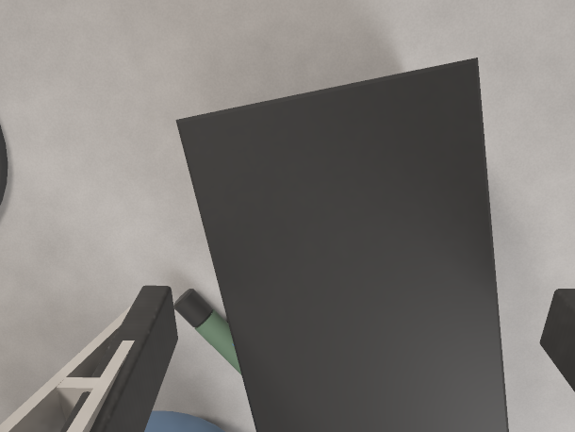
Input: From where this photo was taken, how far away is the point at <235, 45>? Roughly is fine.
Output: 0.16 meters
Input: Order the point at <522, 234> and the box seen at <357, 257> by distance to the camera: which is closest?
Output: the box seen at <357, 257>
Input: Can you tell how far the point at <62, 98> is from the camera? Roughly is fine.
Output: 0.17 meters
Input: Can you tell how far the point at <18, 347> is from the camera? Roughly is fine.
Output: 0.21 meters
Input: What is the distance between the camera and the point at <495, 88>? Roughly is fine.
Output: 0.16 meters
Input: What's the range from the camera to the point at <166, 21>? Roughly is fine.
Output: 0.16 meters
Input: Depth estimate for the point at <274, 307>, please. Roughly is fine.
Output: 0.11 meters
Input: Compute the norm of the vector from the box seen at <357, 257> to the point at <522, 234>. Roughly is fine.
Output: 0.11 meters
